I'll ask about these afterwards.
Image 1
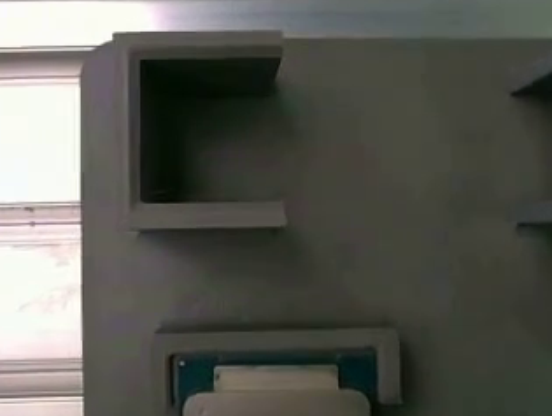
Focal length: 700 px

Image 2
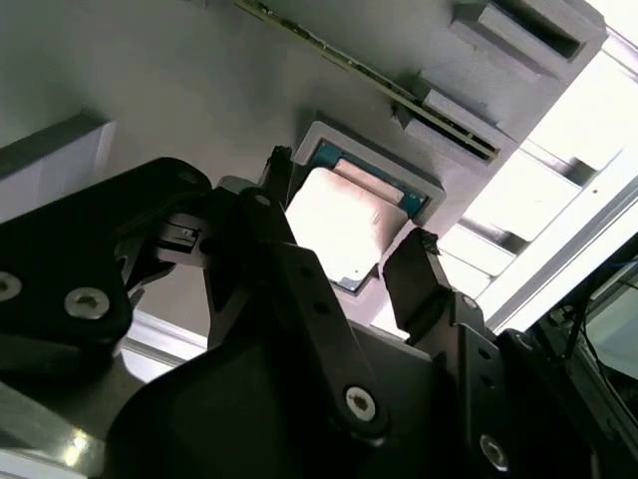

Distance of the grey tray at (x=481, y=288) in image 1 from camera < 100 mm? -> No
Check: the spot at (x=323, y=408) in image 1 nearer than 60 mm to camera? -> No
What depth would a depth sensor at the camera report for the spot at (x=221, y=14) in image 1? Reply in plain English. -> About 181 mm from the camera.
